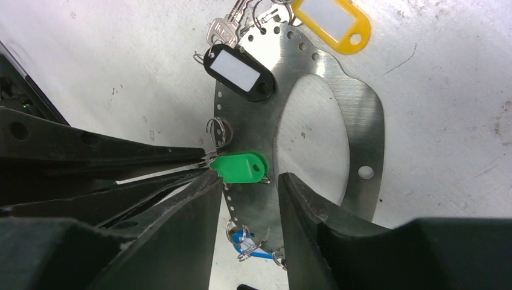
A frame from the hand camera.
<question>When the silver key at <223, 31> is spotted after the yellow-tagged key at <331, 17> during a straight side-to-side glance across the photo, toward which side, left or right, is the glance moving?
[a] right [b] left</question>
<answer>[b] left</answer>
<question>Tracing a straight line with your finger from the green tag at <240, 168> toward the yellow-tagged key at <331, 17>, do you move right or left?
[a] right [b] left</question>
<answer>[a] right</answer>
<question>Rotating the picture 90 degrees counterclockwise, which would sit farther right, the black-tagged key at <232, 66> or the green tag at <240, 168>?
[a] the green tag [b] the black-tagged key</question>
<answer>[a] the green tag</answer>
